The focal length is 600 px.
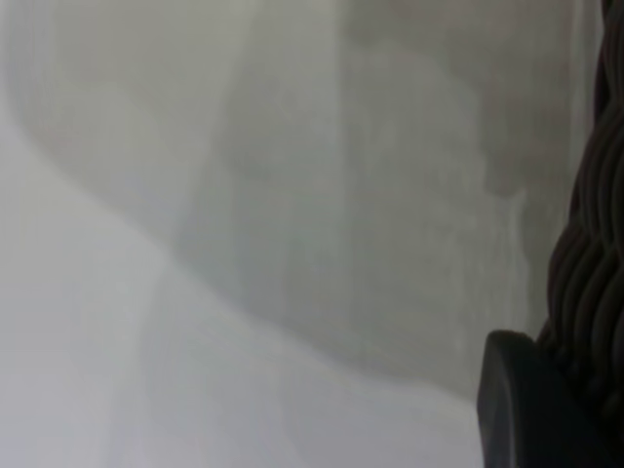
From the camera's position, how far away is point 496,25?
0.180 metres

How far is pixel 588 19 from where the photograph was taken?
169 mm

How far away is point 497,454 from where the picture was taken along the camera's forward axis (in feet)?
0.375

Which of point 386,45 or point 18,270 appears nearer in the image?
point 386,45

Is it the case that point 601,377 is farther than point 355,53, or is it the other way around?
point 355,53

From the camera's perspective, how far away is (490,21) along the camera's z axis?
18.0 cm

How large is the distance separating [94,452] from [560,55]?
25.7 centimetres

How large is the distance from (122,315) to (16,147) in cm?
9.1

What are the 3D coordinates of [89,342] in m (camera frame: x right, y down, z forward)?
(-0.104, 0.046, 0.273)

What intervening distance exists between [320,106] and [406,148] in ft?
0.111

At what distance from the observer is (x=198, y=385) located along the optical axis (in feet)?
0.826

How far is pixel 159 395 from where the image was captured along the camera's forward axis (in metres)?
0.261

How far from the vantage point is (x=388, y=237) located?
203mm

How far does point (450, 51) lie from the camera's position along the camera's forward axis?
0.609ft

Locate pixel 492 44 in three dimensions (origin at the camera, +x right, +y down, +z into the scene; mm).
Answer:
(52, -59, 181)

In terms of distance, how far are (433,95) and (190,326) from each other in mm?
134

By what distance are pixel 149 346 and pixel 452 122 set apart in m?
0.159

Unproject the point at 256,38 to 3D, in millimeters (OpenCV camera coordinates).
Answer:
(-22, -72, 212)

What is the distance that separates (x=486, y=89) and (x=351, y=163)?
0.161 feet

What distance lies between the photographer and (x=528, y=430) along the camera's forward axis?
0.295 ft

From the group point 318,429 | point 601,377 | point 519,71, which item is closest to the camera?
point 601,377

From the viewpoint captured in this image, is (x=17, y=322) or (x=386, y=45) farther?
(x=17, y=322)

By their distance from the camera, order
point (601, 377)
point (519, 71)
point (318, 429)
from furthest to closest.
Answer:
point (318, 429)
point (519, 71)
point (601, 377)
